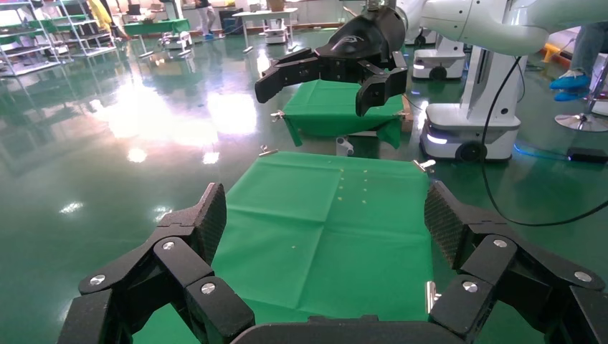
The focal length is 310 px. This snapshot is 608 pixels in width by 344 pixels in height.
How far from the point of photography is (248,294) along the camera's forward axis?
0.569m

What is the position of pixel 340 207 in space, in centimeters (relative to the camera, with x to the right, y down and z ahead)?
(9.1, 7.9, 78.4)

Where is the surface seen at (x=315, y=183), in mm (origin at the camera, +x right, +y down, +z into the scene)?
(29, 20, 868)

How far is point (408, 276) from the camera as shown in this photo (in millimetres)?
611

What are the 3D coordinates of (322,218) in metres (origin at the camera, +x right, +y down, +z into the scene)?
(0.042, 0.102, 0.749)

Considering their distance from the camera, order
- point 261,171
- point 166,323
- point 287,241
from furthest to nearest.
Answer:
point 261,171 > point 287,241 > point 166,323

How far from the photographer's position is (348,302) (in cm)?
56.3

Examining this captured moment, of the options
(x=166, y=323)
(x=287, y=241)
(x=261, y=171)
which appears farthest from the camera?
(x=261, y=171)

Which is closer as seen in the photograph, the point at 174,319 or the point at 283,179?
the point at 174,319

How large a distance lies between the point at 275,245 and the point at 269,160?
1.141 ft

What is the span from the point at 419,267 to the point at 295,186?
14.79 inches

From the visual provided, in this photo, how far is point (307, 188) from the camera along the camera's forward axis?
84.7 centimetres

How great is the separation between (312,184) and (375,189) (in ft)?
0.564

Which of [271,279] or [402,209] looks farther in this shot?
[402,209]

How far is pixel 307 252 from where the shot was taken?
0.658m

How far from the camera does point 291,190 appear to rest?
0.837 metres

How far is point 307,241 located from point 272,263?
97 millimetres

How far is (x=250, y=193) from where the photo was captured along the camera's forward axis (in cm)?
82.3

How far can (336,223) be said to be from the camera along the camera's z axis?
73.4cm

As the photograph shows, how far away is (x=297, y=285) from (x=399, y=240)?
9.90 inches

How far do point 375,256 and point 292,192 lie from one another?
28.2cm

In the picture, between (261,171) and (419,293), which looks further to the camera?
(261,171)

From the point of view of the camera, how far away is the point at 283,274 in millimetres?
612
